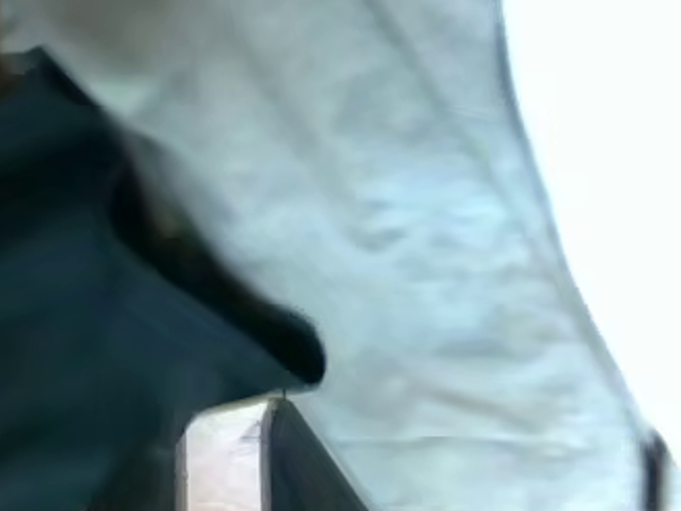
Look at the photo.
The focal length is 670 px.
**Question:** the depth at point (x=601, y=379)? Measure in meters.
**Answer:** 0.189 m

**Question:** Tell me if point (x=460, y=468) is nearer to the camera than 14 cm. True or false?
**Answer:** False

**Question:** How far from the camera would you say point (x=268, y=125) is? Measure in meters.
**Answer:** 0.150 m

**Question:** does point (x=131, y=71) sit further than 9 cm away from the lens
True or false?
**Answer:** True

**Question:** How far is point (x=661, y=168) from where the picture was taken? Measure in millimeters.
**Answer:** 157 mm

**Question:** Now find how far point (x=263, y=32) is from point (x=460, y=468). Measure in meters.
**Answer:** 0.137 m

